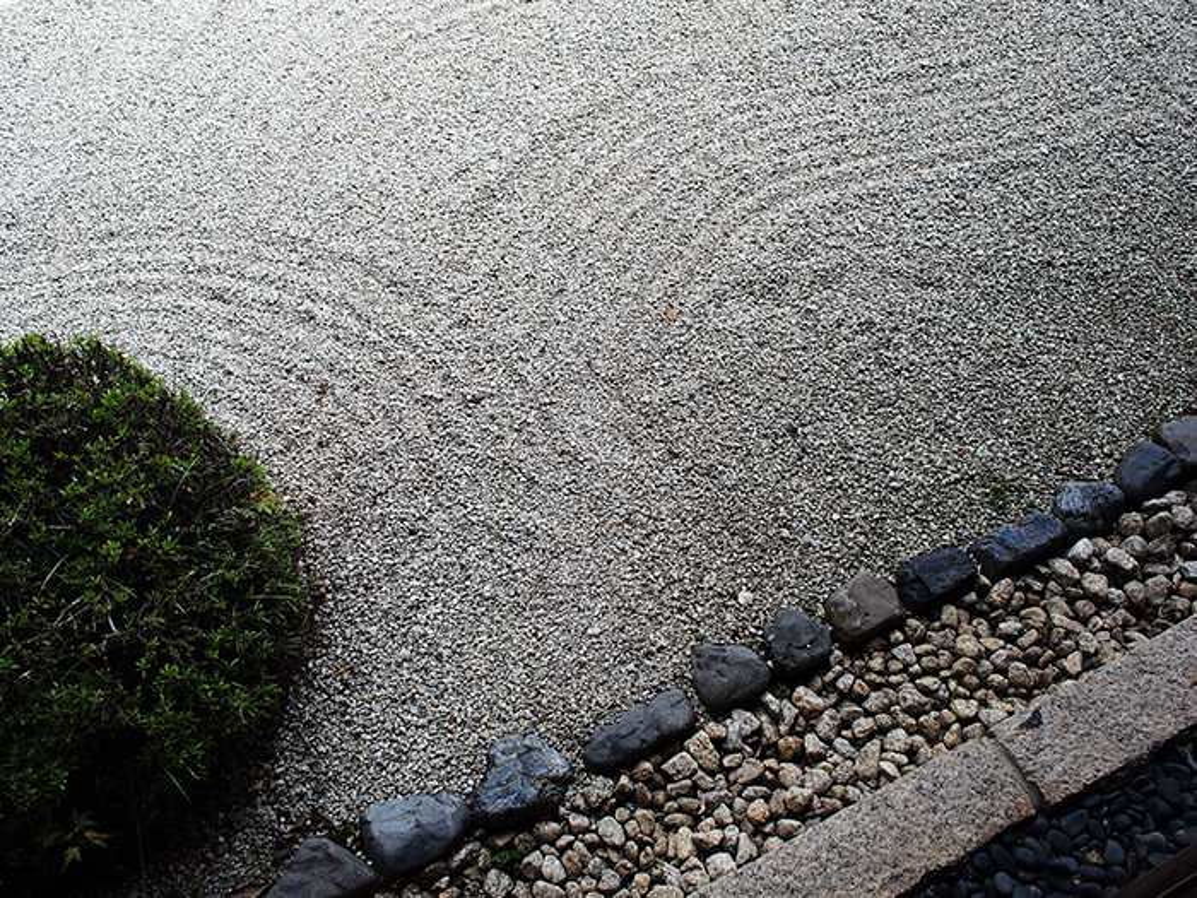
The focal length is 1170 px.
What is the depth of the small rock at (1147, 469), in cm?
271.4
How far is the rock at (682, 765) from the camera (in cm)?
206.8
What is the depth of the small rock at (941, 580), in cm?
244.8
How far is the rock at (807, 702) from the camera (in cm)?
229.3
